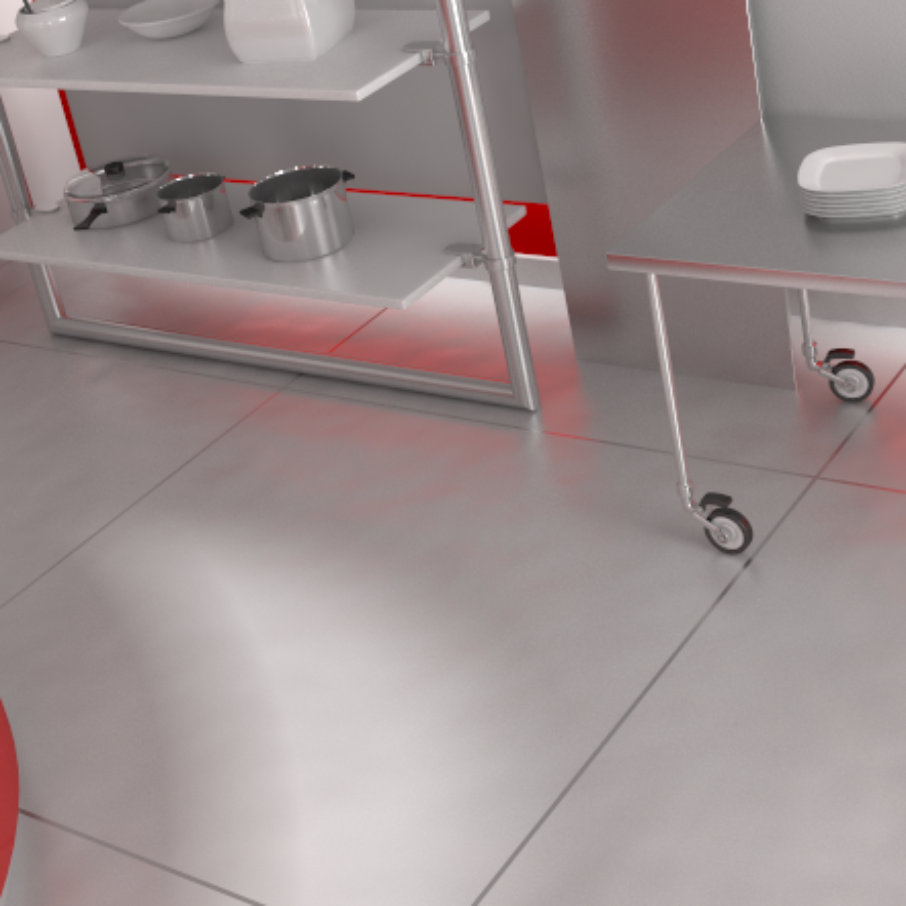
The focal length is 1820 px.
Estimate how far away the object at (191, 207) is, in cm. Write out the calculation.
Endpoints: (157, 207), (233, 207)
Real span ≈ 19.9 cm
Span in pixels = 233 − 157 = 76 px
Depth = focal length × real span ÷ span in pixels = 1820 × 19.9 ÷ 76 = 476.6 cm
